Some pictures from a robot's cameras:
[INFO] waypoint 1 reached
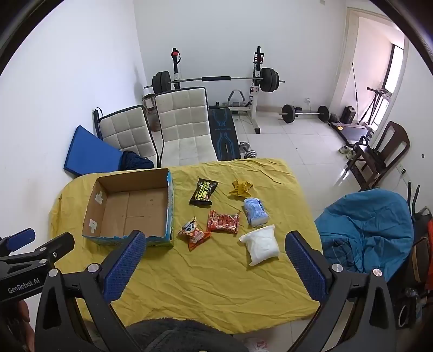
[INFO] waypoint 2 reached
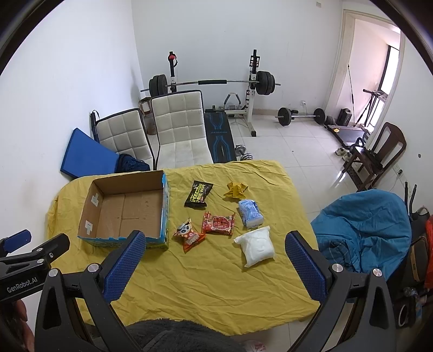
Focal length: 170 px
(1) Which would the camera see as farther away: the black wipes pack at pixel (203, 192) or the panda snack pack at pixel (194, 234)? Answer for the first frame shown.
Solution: The black wipes pack.
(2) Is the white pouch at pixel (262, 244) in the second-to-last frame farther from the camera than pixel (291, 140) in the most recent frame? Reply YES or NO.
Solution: NO.
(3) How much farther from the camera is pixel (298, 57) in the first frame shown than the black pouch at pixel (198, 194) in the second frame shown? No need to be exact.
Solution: 973 millimeters.
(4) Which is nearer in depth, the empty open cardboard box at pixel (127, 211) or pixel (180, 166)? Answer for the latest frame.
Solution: The empty open cardboard box at pixel (127, 211).
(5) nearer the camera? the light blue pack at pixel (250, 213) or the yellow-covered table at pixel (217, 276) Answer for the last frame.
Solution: The yellow-covered table.
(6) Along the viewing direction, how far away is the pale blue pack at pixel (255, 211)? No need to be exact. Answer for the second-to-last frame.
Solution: 569 millimeters.
